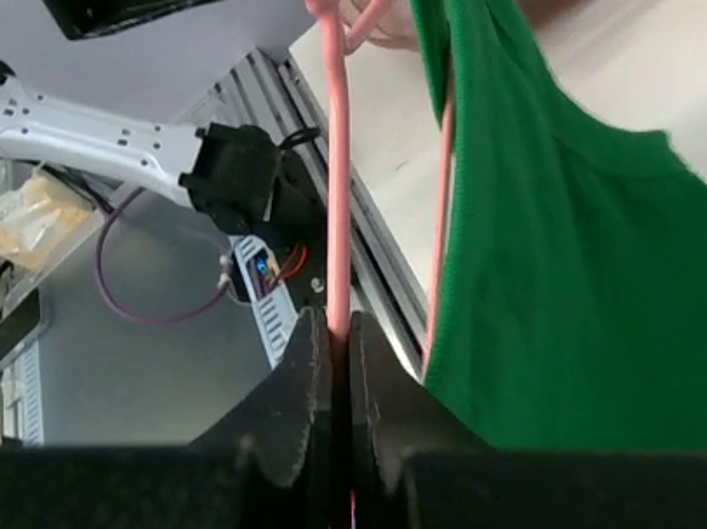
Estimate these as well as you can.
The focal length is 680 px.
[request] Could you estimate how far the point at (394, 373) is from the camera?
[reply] about 10.2cm
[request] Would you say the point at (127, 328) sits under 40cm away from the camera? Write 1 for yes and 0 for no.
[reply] 0
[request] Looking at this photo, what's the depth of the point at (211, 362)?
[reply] about 70.8cm
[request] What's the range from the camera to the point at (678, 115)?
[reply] about 51.8cm
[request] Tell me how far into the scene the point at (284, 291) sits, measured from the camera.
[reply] about 67.9cm
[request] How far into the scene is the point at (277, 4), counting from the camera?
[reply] about 85.2cm
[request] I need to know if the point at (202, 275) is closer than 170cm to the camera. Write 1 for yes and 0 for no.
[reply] 1
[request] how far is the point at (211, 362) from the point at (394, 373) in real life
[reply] about 63.1cm
